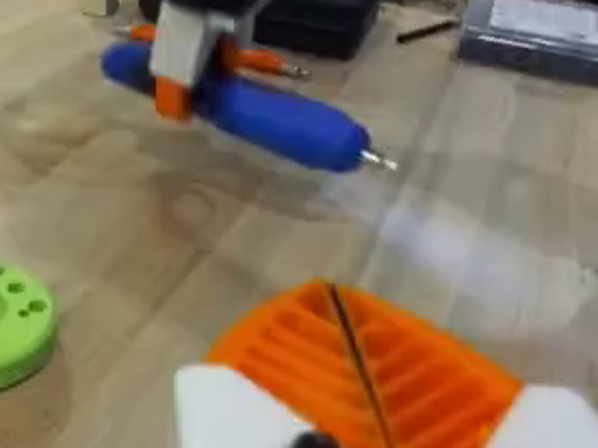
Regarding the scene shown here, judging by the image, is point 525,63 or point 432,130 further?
point 525,63

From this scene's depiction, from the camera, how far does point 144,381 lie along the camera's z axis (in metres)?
0.390

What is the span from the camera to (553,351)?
47.5 centimetres

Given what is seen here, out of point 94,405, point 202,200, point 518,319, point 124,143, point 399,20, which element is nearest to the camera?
point 94,405

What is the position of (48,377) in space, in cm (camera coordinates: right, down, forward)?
(-12.5, 7.7, 37.9)

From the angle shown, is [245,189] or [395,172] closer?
[245,189]

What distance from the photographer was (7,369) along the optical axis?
36.0 centimetres

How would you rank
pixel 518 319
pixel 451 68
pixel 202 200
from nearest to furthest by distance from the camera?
1. pixel 518 319
2. pixel 202 200
3. pixel 451 68

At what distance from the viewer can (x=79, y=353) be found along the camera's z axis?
39.7cm

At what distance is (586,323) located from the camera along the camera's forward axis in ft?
1.648

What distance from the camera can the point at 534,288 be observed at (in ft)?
1.719

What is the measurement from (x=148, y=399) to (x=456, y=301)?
206 millimetres

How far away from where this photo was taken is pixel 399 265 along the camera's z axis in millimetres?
521

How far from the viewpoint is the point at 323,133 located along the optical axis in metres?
0.512

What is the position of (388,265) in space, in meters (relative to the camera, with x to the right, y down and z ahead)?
(0.055, 0.026, 0.519)

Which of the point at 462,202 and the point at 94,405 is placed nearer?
the point at 94,405

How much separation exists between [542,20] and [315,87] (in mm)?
290

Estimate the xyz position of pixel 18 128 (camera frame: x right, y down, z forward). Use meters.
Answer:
(-0.216, -0.075, 0.590)

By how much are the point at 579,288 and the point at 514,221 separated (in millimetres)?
76

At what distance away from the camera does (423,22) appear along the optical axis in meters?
0.942

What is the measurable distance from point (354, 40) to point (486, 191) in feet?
0.825

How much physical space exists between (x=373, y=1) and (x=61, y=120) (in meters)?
0.380

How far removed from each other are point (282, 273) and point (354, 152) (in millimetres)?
92
